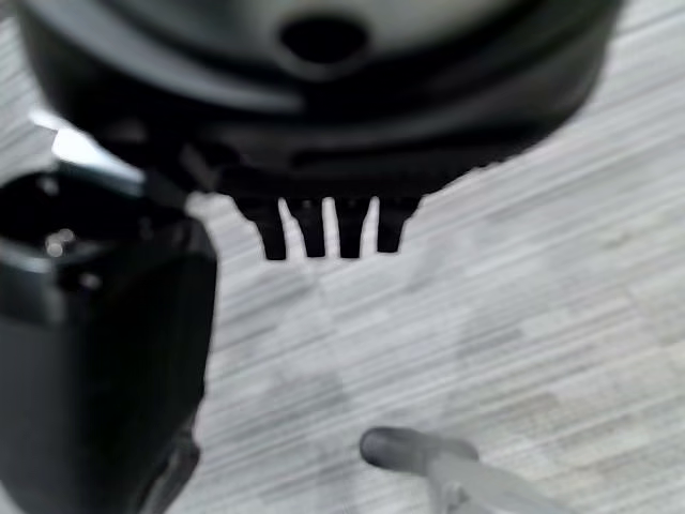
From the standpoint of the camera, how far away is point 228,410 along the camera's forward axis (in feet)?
2.203

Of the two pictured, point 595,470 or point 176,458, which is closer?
point 176,458

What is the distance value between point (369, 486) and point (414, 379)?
205 mm

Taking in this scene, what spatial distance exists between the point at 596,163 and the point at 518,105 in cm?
66.7

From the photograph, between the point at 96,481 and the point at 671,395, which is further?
the point at 671,395

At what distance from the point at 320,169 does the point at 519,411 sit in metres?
0.614

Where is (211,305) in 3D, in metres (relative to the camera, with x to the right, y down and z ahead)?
(-0.033, 0.010, 0.083)

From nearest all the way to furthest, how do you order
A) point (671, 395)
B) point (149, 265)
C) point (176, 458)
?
1. point (149, 265)
2. point (176, 458)
3. point (671, 395)

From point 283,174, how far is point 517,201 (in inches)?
24.48

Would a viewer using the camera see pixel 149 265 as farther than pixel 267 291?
No

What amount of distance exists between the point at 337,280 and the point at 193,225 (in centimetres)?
58.1

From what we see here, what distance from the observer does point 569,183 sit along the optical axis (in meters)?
0.566

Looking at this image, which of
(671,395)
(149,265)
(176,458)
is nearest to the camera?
(149,265)

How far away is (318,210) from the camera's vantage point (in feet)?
0.400

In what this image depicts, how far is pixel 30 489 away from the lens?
6.0cm

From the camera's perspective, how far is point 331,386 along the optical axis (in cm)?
62.1

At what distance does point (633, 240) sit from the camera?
1.734 ft

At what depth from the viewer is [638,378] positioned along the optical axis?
49.8 cm

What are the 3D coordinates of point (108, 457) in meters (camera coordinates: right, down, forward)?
(-0.046, 0.038, 0.064)

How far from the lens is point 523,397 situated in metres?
0.536

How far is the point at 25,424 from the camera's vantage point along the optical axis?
0.056m

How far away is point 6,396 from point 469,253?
2.014 feet

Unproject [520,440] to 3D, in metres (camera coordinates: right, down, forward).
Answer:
(0.293, 0.282, 0.528)
